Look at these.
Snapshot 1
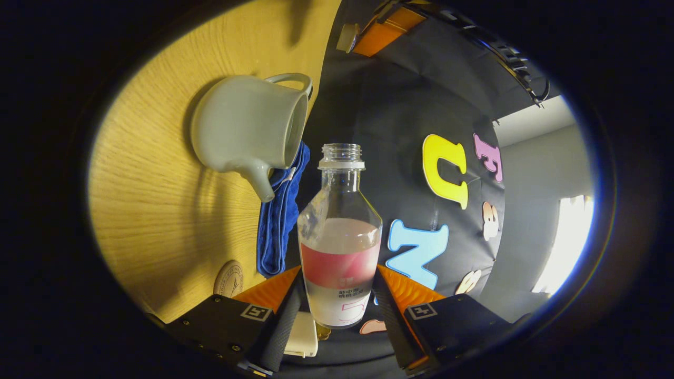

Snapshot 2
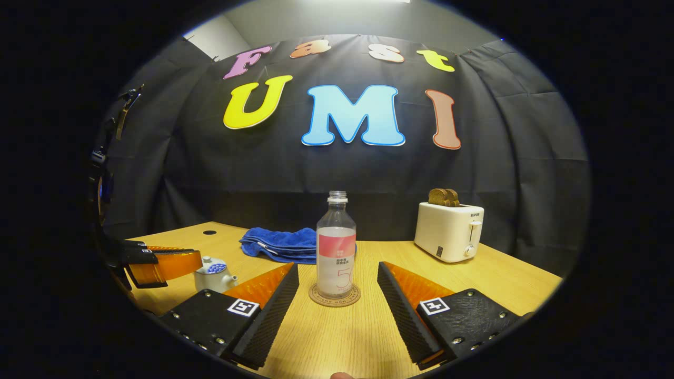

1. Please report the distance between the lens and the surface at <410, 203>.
Roughly 21.7 inches
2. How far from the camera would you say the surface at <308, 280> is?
Roughly 12.2 inches
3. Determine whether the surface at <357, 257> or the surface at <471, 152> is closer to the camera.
The surface at <357, 257>
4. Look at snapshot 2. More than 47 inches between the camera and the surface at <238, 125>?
No
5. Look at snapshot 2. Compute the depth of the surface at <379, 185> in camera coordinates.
Roughly 21.7 inches
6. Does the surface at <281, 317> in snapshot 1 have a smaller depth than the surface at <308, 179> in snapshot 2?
Yes
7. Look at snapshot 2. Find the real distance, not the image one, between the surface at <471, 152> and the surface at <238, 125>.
Roughly 38.2 inches
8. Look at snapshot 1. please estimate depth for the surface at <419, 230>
Roughly 20.7 inches
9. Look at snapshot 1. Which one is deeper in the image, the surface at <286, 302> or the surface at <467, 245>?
The surface at <467, 245>
